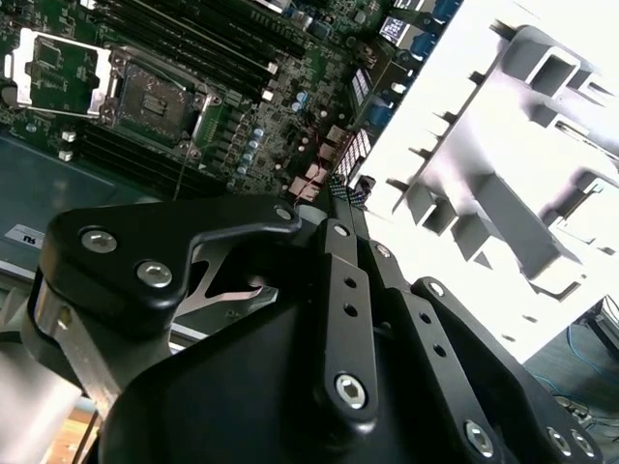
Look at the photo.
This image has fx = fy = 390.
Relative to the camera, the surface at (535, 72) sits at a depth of 0.291 m.
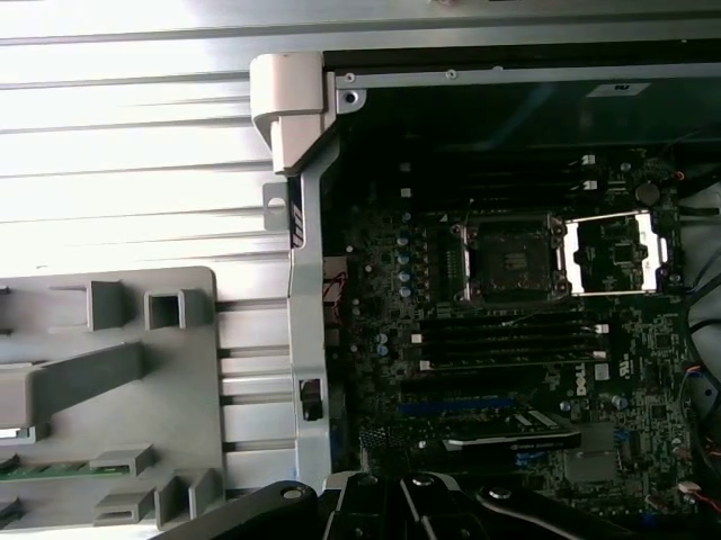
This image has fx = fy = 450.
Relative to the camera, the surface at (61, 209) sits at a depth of 0.380 m.
